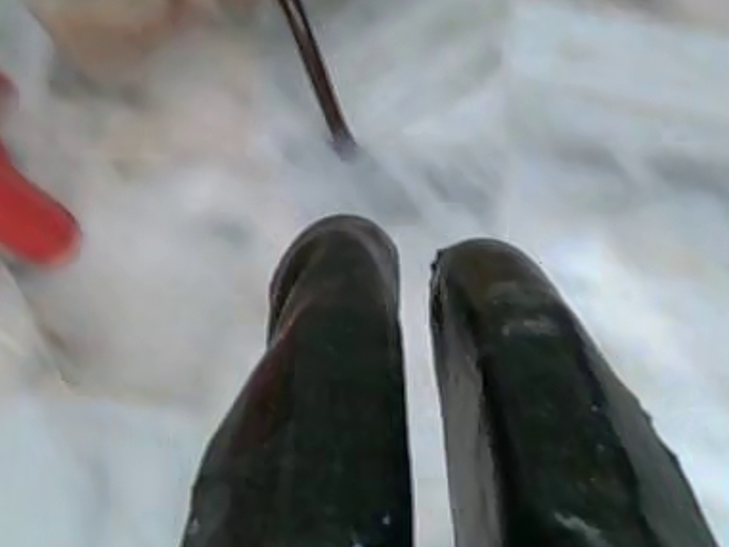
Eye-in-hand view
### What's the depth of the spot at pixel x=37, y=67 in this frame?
103.9 cm

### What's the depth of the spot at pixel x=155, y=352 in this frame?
84.9 cm

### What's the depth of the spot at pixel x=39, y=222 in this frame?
86.4 cm

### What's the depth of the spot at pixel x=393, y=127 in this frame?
88.3 cm

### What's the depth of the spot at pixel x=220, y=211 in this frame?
89.0 cm

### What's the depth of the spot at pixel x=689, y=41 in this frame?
85.1 cm

